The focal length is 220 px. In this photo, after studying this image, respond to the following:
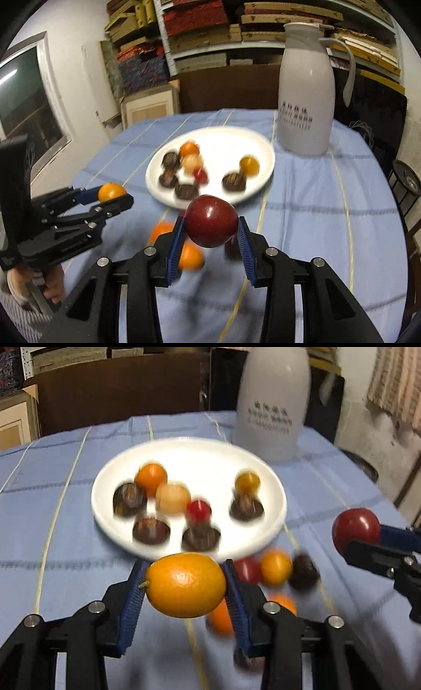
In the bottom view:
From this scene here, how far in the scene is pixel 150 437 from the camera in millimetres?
448

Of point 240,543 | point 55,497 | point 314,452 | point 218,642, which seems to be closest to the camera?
point 218,642

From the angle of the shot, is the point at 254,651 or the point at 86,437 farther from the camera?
the point at 86,437

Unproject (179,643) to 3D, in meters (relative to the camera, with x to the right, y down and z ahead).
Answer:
(-0.025, 0.112, 0.175)

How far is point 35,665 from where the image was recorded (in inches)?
1.62

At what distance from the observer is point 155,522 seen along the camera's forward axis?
23.3 centimetres

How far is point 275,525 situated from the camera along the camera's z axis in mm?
244

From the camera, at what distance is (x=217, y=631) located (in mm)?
171

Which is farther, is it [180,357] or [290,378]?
[180,357]

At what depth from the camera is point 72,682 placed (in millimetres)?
39

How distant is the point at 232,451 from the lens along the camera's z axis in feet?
1.208

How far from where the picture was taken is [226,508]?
0.300m

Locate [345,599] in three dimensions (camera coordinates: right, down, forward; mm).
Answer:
(166, 97, 219)

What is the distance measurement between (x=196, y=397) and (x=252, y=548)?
3.465 ft

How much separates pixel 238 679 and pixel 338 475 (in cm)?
42.5

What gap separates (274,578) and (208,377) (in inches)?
43.89

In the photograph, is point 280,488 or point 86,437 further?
point 86,437

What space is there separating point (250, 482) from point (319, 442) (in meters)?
0.346

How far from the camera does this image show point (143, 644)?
0.169 metres

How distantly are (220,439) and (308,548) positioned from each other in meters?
0.305

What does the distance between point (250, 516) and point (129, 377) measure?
97.8 centimetres

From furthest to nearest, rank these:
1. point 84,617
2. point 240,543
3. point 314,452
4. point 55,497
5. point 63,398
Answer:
point 63,398 → point 314,452 → point 55,497 → point 240,543 → point 84,617

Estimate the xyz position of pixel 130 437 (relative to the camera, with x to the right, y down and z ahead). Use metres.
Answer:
(-0.171, -0.176, 0.438)
